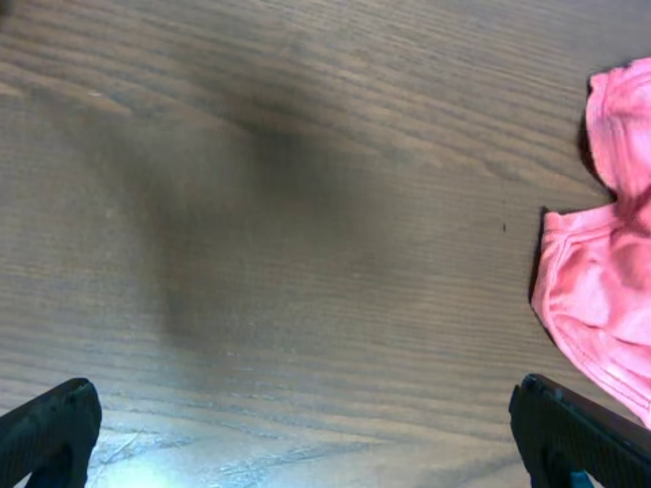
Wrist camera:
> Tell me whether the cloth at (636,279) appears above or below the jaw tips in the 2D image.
The cloth at (636,279) appears above the jaw tips in the 2D image.
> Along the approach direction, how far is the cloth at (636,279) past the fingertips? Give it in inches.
About 7.9 inches along the axis.
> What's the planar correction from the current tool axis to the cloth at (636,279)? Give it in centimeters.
Move the gripper 23.7 centimeters to the right and 8.9 centimeters down.
